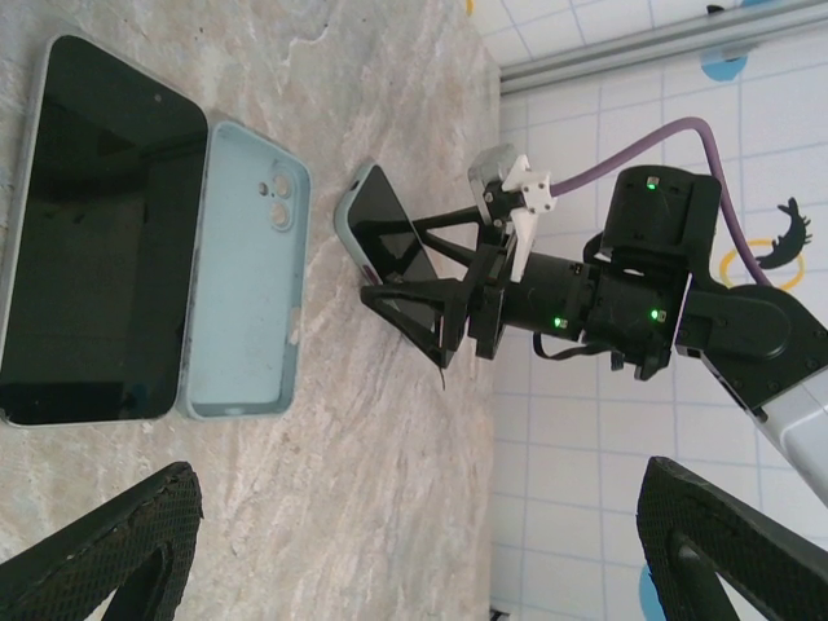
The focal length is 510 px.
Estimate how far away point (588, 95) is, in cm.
68.6
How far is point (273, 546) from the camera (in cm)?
28.8
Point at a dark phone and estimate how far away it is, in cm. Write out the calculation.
Location: (108, 236)
Edge pixels: (82, 420), (133, 68)
Apparent size = √((133 - 82)² + (420 - 68)²) = 356 px
Actual size ≈ 14.4 cm
Depth = focal length × actual size / apparent size = 510 × 14.4 / 356 = 20.6 cm
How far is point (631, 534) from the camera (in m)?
0.605
